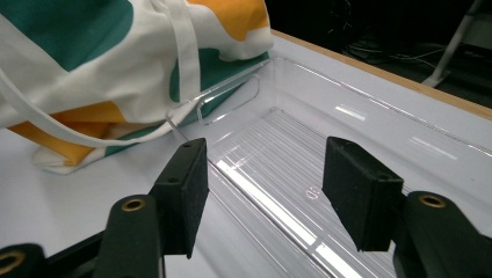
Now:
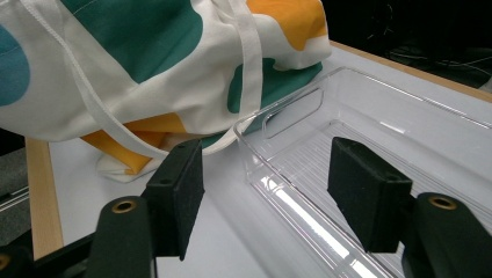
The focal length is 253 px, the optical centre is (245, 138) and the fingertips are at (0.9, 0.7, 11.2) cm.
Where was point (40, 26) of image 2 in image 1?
out of view
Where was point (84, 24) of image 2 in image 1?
out of view
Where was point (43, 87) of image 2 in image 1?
out of view
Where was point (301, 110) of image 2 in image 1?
[238, 97]
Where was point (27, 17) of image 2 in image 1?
out of view
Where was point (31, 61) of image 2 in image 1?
out of view
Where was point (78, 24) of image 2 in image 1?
out of view
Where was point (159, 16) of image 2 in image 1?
[88, 3]
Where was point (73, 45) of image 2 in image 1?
out of view
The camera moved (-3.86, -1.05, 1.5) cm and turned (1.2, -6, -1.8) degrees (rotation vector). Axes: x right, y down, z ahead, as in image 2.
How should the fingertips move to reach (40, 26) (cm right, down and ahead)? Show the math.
In image 1: out of view, so can't triangulate
Estimated depth: about 17.9 cm
Right of the camera: about -14.7 cm
Down from the camera: about -8.1 cm
Offset = (right, down, depth) - fingertips = (-14.7, -8.1, 17.9) - (0.9, 0.7, 11.2) = (-15.6, -8.8, 6.7) cm
If I closed now, would that point be between the fingertips? no
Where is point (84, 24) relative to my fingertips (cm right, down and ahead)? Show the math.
In image 1: out of view, so can't triangulate
Estimated depth: about 20.3 cm
Right of the camera: about -13.1 cm
Down from the camera: about -9.3 cm
Offset = (right, down, depth) - fingertips = (-13.1, -9.3, 20.3) - (0.9, 0.7, 11.2) = (-14.0, -10.0, 9.1) cm
If I closed now, would that point be between the fingertips? no
